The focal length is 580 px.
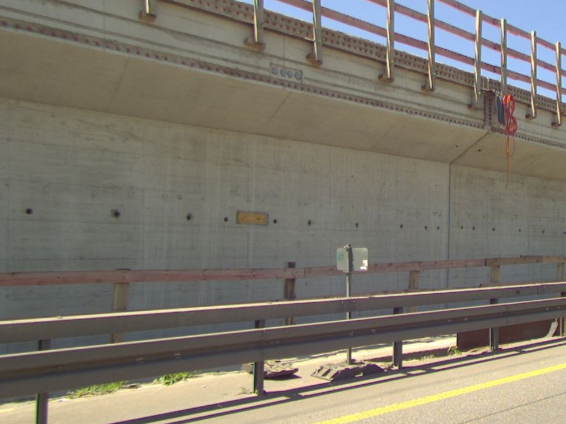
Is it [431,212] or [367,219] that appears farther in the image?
[431,212]

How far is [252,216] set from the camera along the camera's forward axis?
10.1 metres

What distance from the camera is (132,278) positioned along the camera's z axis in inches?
286

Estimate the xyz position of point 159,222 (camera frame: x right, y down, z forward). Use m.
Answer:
(-1.84, 0.17, 9.22)

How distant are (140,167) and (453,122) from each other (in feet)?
20.1

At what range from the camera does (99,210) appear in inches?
346

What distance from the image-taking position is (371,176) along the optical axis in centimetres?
1159

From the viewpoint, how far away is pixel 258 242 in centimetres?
1015

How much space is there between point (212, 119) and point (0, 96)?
288 cm

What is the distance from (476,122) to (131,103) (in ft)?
22.7

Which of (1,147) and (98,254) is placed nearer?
(1,147)

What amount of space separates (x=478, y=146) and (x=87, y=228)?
26.9 ft

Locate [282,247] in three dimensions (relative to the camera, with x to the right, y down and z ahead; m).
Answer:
(0.01, 0.60, 10.40)

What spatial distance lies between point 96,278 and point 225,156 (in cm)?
348

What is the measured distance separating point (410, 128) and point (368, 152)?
0.95 metres

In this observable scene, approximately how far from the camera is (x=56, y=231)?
27.8ft

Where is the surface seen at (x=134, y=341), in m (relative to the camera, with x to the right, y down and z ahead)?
(-2.15, 1.84, 8.91)

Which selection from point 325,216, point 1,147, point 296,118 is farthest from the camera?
point 325,216

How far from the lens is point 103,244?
8793mm

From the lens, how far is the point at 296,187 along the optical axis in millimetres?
10624

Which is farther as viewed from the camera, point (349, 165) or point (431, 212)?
point (431, 212)

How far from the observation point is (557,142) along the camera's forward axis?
13.6 m

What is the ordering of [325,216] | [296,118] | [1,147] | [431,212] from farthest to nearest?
[431,212] > [325,216] > [296,118] > [1,147]
